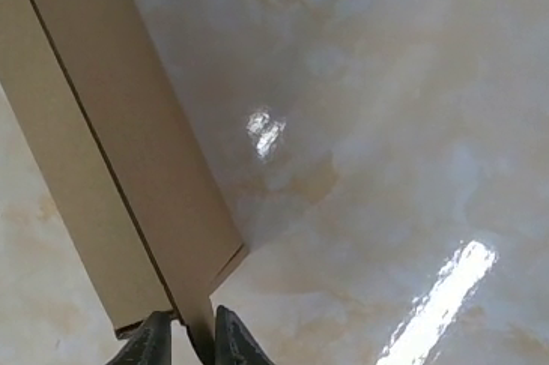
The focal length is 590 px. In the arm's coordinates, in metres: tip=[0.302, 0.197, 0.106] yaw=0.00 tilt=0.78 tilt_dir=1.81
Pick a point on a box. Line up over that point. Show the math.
Box: at (112, 141)
Going straight down, the gripper lands at: (204, 311)
Offset right in the picture ≈ -0.025 m
Offset up in the picture ≈ 0.046 m
Picture right, in the arm's axes = (cos(yaw), sin(yaw)) = (cos(0.00), sin(0.00)) = (1.000, 0.000)
Picture up, in the arm's axes = (-sin(yaw), cos(yaw)) = (0.000, 1.000)
Move = offset right * picture right + offset up * picture up = -0.025 * (1.000, 0.000) + 0.046 * (0.000, 1.000) = (-0.025, 0.046) m
Target = tip + move = (0.302, 0.197) + (-0.025, 0.046) = (0.277, 0.243) m
Length of the move = sqrt((-0.025)^2 + 0.046^2) = 0.052 m
Lined up already (within 0.02 m)? 0.052 >= 0.02, so no
